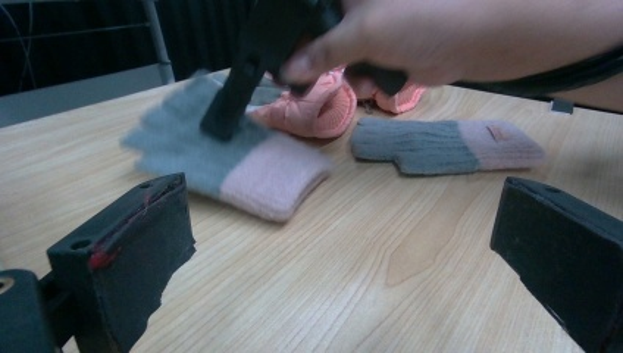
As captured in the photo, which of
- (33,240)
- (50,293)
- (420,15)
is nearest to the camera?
(50,293)

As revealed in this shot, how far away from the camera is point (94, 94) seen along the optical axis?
1.358 m

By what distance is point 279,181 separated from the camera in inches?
9.00

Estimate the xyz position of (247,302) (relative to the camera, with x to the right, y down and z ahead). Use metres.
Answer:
(-0.032, 0.065, 0.165)

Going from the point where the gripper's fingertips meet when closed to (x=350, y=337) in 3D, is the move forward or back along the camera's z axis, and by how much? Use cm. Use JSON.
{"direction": "forward", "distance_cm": 3.4}

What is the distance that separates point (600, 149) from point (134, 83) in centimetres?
159.5

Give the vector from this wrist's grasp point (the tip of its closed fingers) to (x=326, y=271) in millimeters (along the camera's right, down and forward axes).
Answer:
(-1, 48, 68)

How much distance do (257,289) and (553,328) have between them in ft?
0.473

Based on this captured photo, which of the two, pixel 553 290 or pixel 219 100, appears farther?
pixel 219 100

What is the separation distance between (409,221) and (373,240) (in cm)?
3.2

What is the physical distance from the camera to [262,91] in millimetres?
347

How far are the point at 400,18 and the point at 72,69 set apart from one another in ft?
5.553

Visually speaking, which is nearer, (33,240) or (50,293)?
(50,293)

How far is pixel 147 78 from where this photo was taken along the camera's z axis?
144.4cm

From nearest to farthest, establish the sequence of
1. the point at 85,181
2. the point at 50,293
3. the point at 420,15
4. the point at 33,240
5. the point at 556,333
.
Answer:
1. the point at 50,293
2. the point at 556,333
3. the point at 420,15
4. the point at 33,240
5. the point at 85,181

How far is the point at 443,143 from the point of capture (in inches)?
11.13

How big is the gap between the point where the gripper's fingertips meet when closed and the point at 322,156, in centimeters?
15.4

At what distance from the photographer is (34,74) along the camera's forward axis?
1.355 meters

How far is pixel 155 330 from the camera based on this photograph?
6.00 inches

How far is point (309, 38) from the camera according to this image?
20.0cm

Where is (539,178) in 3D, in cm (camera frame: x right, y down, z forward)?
(18.5, 0.2, 25.3)

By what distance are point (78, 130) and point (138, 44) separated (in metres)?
1.339

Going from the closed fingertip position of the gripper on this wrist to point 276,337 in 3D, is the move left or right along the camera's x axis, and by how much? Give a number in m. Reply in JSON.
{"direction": "left", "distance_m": 0.026}

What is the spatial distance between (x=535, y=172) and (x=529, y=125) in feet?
0.350

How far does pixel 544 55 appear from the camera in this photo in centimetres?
17.6

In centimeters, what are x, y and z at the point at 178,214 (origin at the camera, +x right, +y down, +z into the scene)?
(-3.7, 1.1, 8.9)
